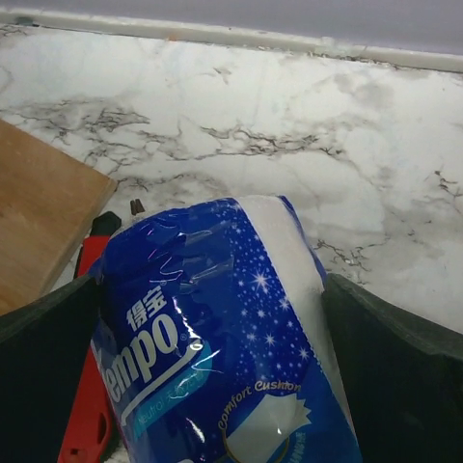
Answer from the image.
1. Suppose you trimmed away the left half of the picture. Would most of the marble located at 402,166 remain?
yes
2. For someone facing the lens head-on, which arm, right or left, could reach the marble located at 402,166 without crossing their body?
left
